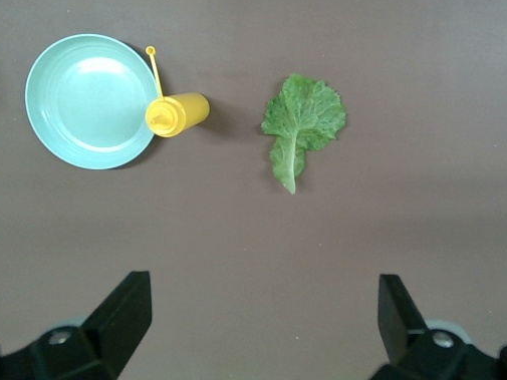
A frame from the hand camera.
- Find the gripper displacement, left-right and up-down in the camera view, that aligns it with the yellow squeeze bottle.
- 12.2 cm to the left and 5.7 cm up
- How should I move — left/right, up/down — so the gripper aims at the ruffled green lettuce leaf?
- 2.8 cm to the right and 4.5 cm up
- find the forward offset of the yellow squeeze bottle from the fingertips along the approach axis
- 28.8 cm
